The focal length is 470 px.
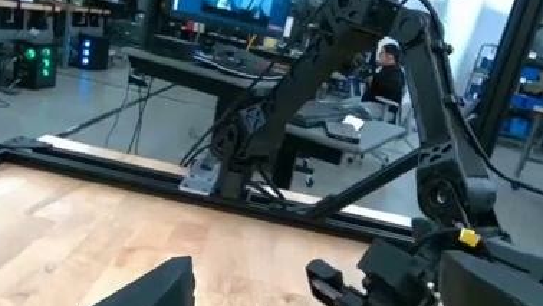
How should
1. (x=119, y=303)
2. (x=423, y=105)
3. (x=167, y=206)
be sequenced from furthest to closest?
1. (x=167, y=206)
2. (x=423, y=105)
3. (x=119, y=303)

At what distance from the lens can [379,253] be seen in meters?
0.440

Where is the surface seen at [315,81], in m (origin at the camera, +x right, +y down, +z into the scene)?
(0.058, -0.094, 0.624)

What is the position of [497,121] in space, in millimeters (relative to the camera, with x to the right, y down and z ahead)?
(341, -47, 702)

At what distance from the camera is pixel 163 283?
0.086 metres

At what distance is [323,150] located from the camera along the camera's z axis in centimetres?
119.3

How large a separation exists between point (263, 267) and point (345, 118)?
0.902 meters

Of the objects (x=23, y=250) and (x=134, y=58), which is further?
(x=134, y=58)

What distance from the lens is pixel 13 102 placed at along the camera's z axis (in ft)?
13.556

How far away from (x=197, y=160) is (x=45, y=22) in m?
4.938

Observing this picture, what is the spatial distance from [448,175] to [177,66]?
3.328ft

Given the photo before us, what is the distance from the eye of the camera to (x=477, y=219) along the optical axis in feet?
1.505

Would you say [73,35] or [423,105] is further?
[73,35]

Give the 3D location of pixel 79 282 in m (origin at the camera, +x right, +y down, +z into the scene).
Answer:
(-0.201, 0.136, 0.479)

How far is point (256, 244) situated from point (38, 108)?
4036 millimetres

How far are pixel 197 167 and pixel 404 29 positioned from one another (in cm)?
45.3

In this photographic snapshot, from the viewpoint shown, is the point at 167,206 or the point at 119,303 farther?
the point at 167,206

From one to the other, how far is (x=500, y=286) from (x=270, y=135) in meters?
0.627

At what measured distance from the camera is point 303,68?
62.3 cm

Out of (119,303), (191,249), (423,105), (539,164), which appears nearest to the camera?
(119,303)

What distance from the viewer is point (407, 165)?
70.1 centimetres

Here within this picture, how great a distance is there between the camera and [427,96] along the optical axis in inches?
19.55

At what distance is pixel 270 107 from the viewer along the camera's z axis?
2.224ft
